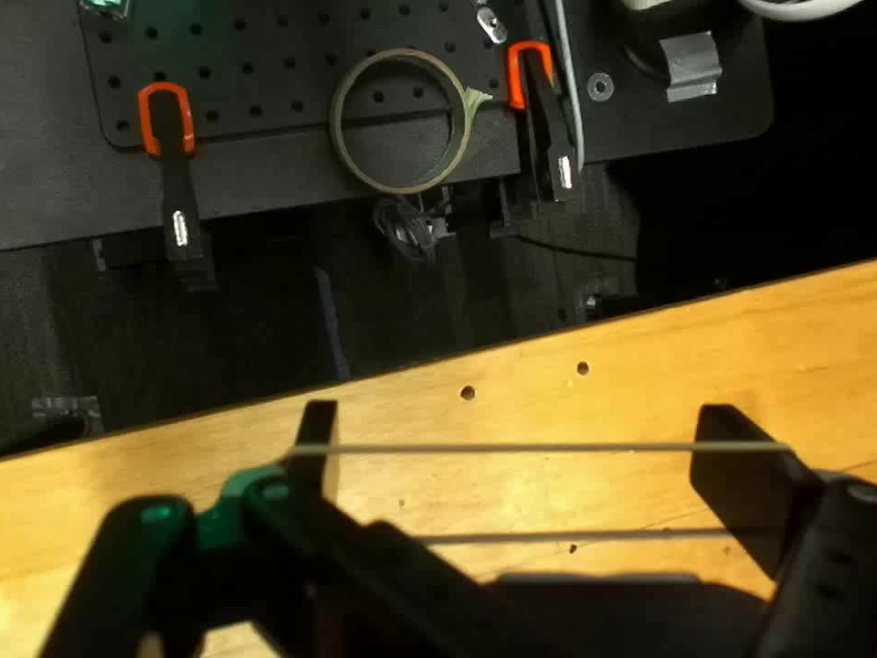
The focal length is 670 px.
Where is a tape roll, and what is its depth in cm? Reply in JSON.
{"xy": [465, 99], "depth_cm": 44.9}
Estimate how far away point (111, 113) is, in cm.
42.1
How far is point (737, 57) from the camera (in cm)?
48.4
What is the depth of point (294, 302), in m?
1.200
